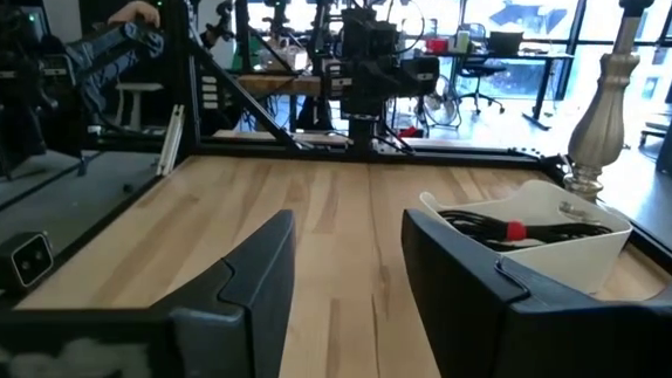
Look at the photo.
Seen from the wrist camera, the white bin @ column 576, row 261 sits off the gripper axis vertically, at 0.172 m down.
Only counting the approach direction, the white bin @ column 576, row 261 is forward of the fingertip plane by 0.232 m.
The TCP must translate sideways to align with the white bin @ column 576, row 261, by 0.249 m right.
